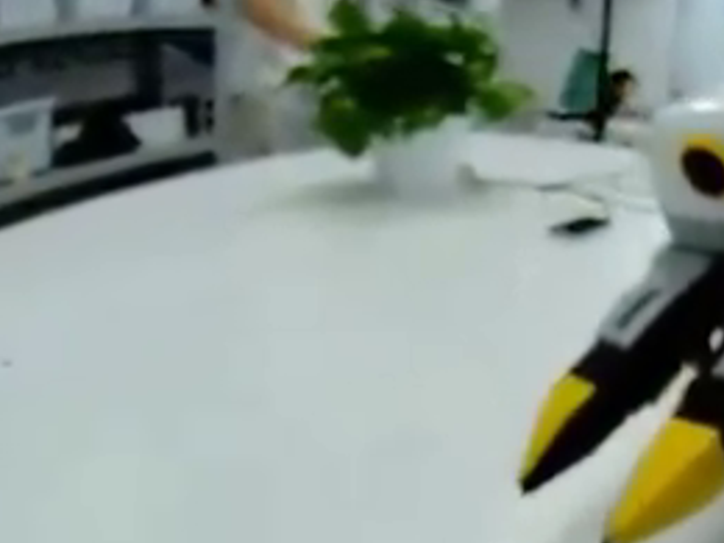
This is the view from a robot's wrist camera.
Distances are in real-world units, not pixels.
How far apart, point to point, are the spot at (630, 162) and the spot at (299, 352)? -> The spot at (299, 352) lies at a distance from the spot at (630, 162) of about 125.9 cm.
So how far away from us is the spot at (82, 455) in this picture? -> The range from the camera to the spot at (82, 455) is 29.4 cm.
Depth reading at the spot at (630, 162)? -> By my estimate, the spot at (630, 162) is 138.4 cm from the camera.
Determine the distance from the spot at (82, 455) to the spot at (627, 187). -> The Euclidean distance from the spot at (82, 455) to the spot at (627, 187) measures 99.8 cm.
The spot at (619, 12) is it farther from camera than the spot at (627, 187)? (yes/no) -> yes
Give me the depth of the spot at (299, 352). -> The estimated depth of the spot at (299, 352) from the camera is 40.5 cm.
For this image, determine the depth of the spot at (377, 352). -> The spot at (377, 352) appears at a camera distance of 39.7 cm.
